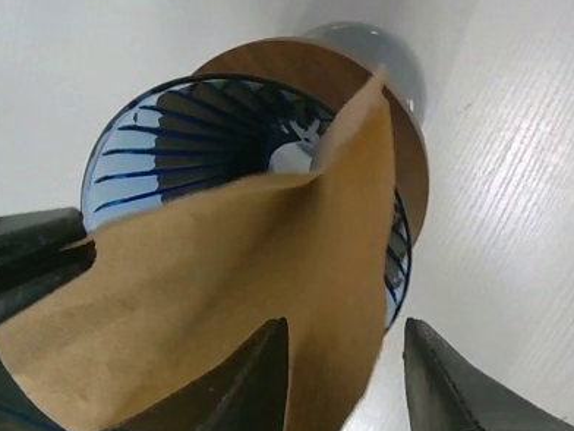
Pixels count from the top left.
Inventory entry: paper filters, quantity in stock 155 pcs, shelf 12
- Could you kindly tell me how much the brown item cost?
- Can't tell the price from a photo
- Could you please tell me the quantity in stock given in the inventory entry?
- 155 pcs
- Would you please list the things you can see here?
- A brown paper piece, a clear ribbed cone-shaped dripper, a round wooden piece, part of a clear round base, dark gripper fingers and a pale surface.
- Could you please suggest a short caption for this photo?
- Brown paper held over a ribbed dripper
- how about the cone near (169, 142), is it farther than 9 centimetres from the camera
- Yep.
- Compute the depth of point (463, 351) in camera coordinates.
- Approximately 37.7 centimetres.
